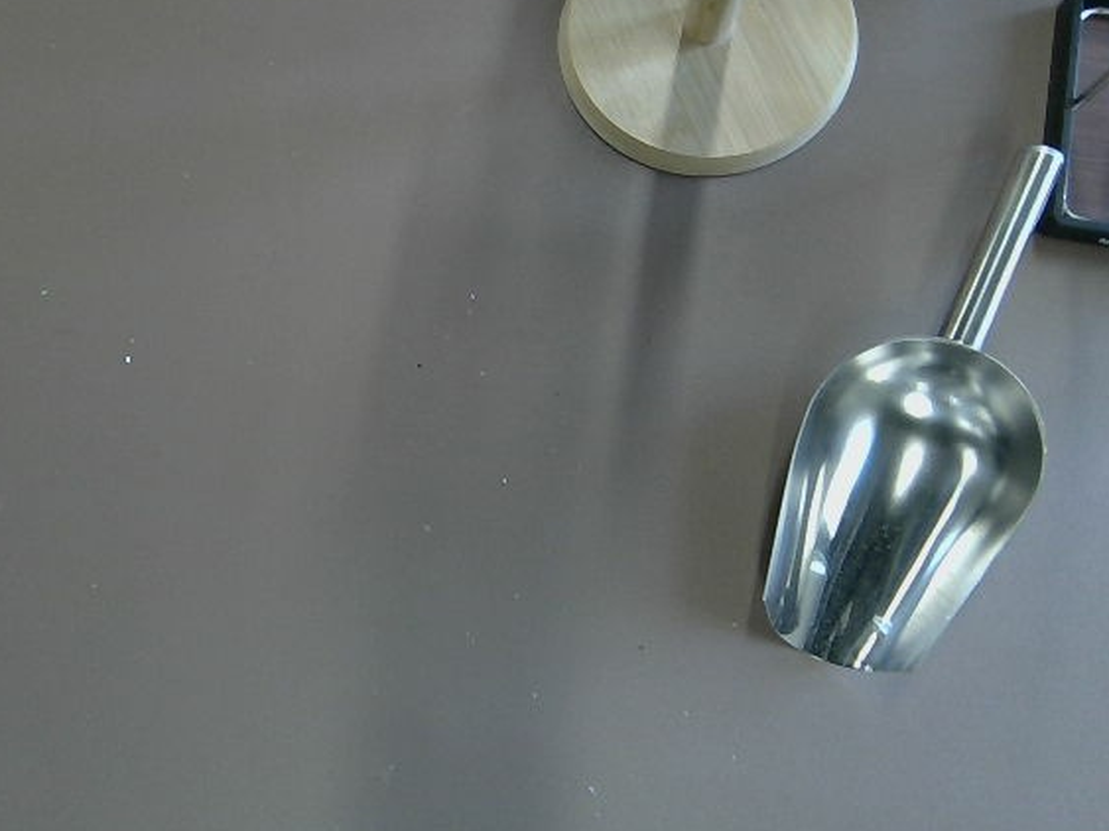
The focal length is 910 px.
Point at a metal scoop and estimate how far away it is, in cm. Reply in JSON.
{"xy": [920, 447], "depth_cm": 39.9}
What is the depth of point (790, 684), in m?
0.403
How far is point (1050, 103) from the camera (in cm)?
44.9
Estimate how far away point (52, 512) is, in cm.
44.8
